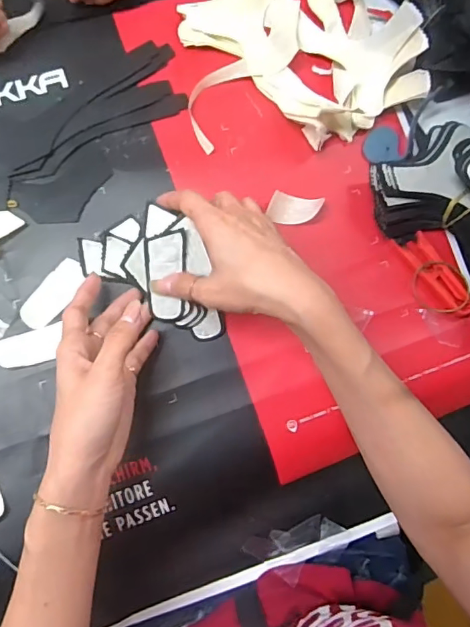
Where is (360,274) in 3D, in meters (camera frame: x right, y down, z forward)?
(0.114, -0.035, 0.449)

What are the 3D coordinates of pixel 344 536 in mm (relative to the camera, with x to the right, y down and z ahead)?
(108, 221, 490)

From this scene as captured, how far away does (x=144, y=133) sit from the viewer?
441 mm

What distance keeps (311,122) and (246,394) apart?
0.780 feet

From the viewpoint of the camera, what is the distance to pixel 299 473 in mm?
425

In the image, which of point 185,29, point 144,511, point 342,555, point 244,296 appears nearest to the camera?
point 244,296

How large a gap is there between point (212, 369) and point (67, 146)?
230 mm

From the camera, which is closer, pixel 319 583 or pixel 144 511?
pixel 144 511

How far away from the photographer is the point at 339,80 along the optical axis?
0.451 meters

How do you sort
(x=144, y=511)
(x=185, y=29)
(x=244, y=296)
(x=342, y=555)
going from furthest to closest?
(x=342, y=555)
(x=185, y=29)
(x=144, y=511)
(x=244, y=296)

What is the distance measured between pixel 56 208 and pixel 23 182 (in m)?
0.036

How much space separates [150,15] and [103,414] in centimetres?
35.7

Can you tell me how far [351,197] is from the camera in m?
0.459

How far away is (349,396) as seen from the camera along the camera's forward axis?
349mm

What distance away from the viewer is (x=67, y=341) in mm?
350

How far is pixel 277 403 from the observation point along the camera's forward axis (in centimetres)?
42.2

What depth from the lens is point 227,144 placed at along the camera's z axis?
44.8cm

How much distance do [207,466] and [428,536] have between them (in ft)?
0.576

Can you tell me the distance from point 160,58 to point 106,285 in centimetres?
21.2

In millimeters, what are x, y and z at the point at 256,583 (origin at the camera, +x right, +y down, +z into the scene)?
(20, 255, 469)

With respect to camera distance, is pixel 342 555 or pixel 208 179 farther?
pixel 342 555

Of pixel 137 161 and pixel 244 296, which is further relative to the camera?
pixel 137 161

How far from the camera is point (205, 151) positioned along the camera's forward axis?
1.448ft
